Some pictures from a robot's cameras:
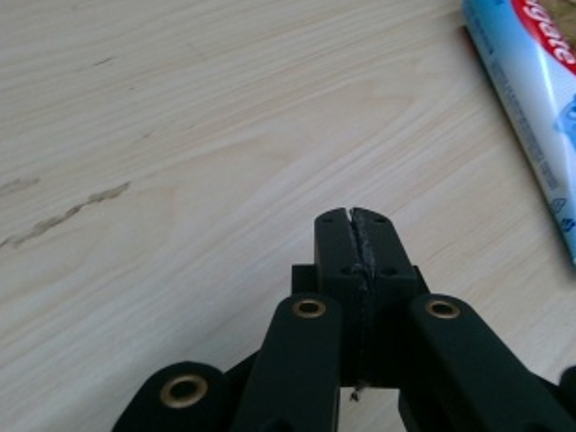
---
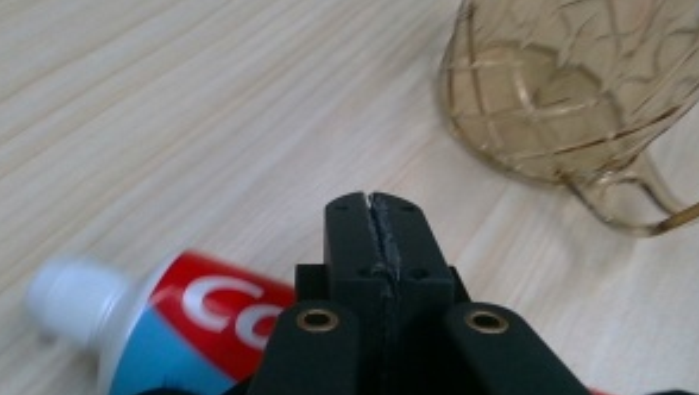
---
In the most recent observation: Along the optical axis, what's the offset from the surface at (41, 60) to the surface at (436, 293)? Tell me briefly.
Depth difference is -8.6 cm.
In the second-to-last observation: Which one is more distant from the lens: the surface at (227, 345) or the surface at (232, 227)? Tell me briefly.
The surface at (232, 227).
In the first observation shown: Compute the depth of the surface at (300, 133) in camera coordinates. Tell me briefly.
Around 20.0 cm.
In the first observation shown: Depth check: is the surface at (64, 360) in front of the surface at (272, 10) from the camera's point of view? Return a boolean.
true
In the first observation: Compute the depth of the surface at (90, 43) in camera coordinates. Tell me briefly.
Depth: 22.6 cm.
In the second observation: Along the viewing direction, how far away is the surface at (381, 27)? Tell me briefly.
19.8 cm or so.
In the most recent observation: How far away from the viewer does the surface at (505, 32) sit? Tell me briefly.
Roughly 14.1 cm.
